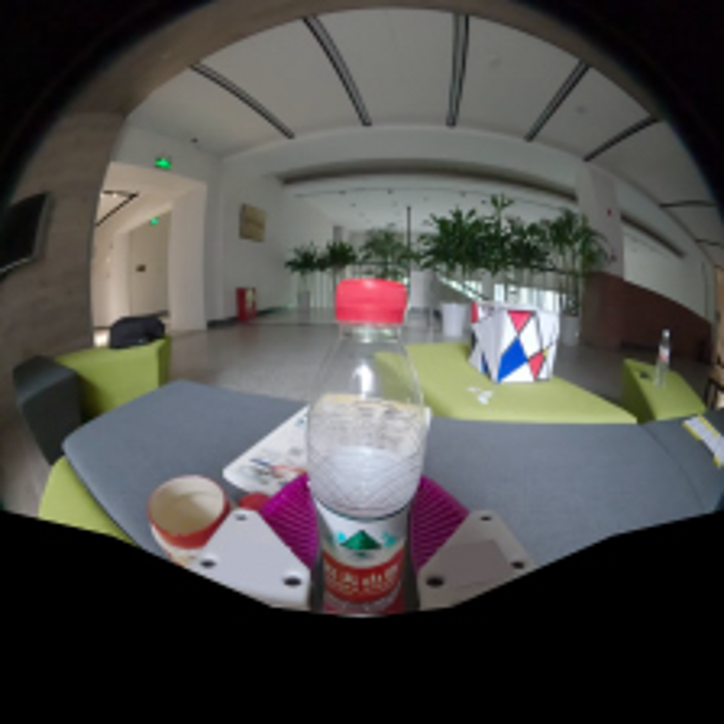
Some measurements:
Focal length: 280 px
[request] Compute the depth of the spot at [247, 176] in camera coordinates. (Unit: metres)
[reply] 4.11 m
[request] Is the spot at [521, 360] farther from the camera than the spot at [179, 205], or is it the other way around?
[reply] the spot at [179, 205]
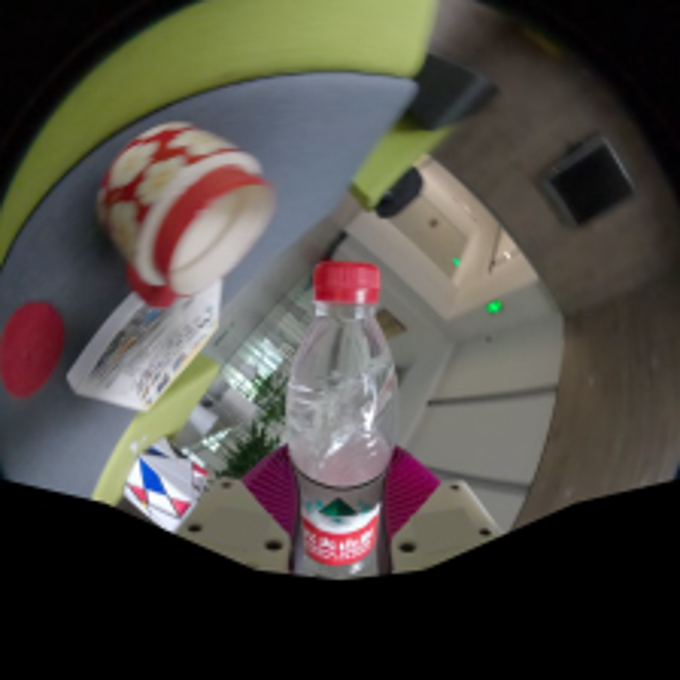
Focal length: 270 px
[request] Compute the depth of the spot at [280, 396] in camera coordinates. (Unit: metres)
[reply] 5.75 m
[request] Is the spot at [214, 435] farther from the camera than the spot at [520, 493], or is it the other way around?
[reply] the spot at [214, 435]
